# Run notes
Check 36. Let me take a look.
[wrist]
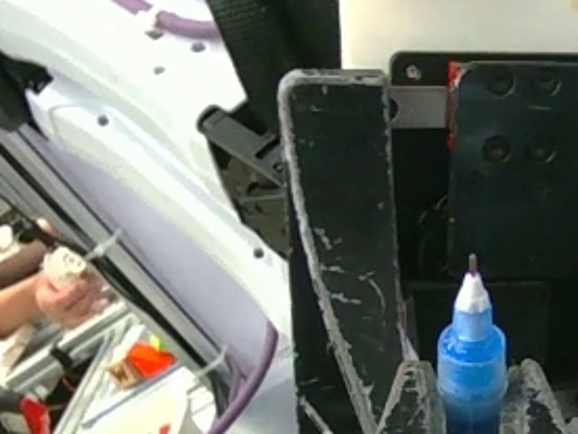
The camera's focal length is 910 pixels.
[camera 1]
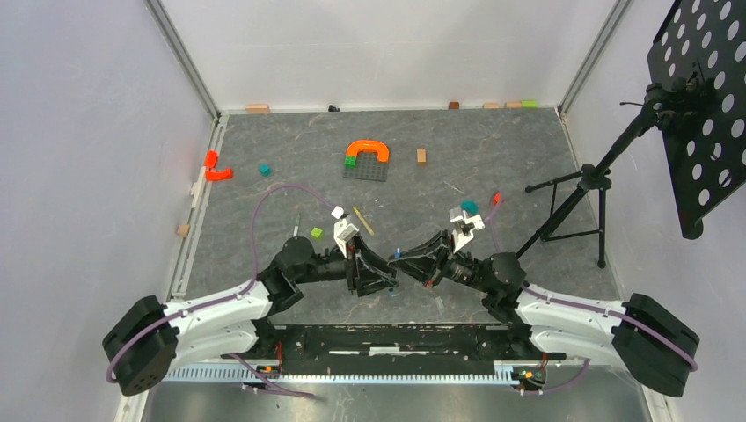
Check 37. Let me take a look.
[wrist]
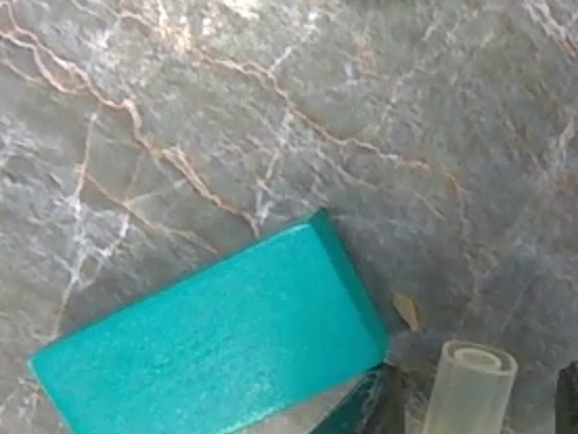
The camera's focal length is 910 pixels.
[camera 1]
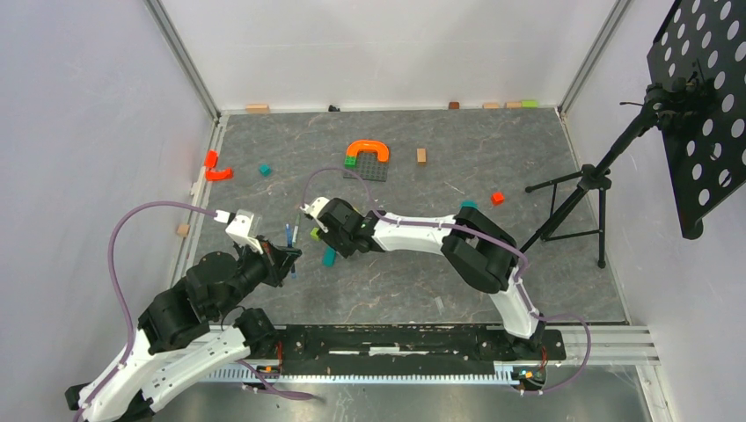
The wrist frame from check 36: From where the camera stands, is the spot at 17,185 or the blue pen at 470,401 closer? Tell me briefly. Going with the blue pen at 470,401.
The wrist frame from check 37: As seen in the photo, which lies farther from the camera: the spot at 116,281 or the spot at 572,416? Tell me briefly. The spot at 116,281, by depth.
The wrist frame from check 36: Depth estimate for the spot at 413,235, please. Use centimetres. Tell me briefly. Depth: 19.9 centimeters.
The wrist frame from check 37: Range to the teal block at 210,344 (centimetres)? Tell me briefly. Maybe 14.2 centimeters.
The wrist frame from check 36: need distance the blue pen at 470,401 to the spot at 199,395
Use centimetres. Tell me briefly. approx 79.9 centimeters
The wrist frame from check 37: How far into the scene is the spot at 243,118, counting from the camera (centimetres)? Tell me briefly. Estimated at 14.8 centimeters.
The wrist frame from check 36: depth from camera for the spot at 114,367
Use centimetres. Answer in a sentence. It's about 106.2 centimeters away.
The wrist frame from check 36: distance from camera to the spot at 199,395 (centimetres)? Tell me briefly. 89.4 centimeters or so.
